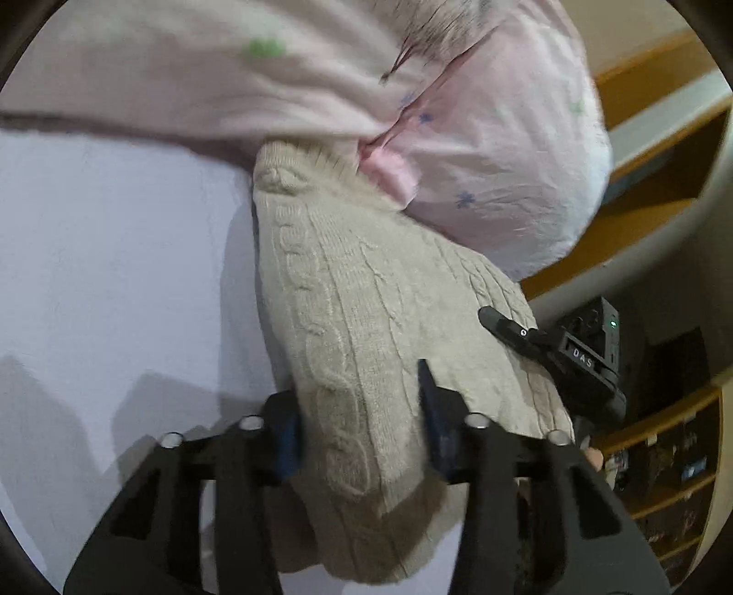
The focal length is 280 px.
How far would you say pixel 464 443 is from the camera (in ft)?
0.254

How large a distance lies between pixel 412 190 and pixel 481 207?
0.097 m

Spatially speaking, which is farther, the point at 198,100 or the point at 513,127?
the point at 513,127

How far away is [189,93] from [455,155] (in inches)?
8.52

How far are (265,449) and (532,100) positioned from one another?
0.327 metres

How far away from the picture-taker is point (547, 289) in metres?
1.691

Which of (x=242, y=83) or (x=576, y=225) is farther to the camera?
(x=576, y=225)

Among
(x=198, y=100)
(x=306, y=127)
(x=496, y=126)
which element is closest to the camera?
(x=198, y=100)

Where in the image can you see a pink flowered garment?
(481, 151)

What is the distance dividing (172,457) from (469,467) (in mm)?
91

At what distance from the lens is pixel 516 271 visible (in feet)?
1.519

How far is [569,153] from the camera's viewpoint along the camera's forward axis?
0.244 meters

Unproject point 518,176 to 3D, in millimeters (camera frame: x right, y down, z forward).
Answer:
(164, -138, 258)

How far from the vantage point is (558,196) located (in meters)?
0.298

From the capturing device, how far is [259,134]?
140 mm

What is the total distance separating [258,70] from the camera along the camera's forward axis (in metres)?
0.101

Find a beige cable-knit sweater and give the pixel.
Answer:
[348,311]

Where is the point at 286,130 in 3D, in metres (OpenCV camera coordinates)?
(-0.048, -0.103, 0.141)

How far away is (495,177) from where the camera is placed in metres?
0.253

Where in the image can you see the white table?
(114, 274)
